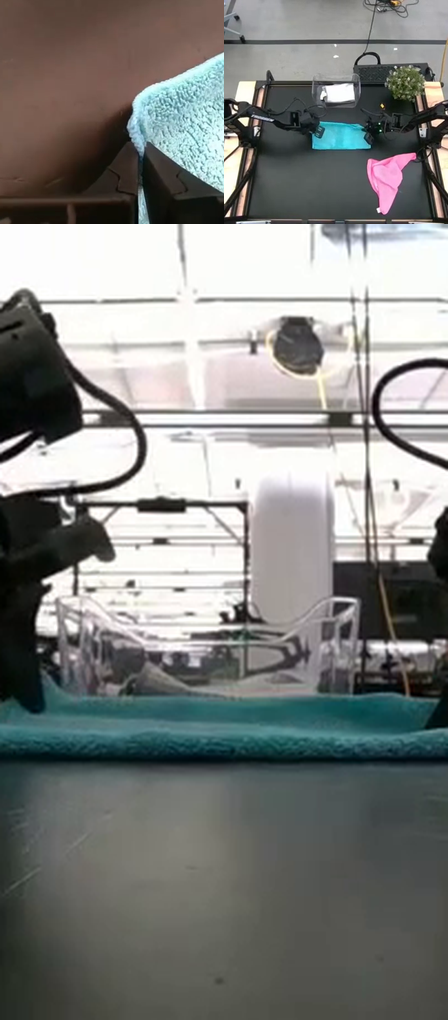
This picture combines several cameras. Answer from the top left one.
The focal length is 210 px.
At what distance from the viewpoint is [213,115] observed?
0.129 m

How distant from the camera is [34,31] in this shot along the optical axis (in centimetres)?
12.9

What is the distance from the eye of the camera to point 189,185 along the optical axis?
0.202 ft

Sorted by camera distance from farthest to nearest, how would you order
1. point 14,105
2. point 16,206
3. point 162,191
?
point 14,105, point 162,191, point 16,206

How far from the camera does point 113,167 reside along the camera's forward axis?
0.076 m

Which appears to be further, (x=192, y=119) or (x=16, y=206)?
(x=192, y=119)

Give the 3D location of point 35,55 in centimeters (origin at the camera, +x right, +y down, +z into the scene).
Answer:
(-4.5, -3.3, 12.7)

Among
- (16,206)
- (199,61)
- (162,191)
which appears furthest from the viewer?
(199,61)

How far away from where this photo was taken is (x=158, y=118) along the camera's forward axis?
12.1 cm

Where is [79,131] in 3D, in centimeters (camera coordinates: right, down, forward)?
(-1.9, 1.1, 12.5)

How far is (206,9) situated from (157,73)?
65mm

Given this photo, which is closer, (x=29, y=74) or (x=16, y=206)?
(x=16, y=206)

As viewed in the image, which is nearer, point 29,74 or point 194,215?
point 194,215

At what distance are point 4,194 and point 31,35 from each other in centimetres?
9.1

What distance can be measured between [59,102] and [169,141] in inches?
2.67

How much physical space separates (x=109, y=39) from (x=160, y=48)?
35 millimetres

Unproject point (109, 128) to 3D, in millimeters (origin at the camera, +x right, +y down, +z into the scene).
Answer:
(-1, 10, 128)

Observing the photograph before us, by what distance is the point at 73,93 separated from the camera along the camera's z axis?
0.127m

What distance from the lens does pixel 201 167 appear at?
0.126 metres

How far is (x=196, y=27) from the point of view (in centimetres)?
14.9

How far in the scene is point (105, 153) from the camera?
12.5cm

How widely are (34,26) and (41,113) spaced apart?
0.053 metres

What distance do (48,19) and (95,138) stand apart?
7.9 cm
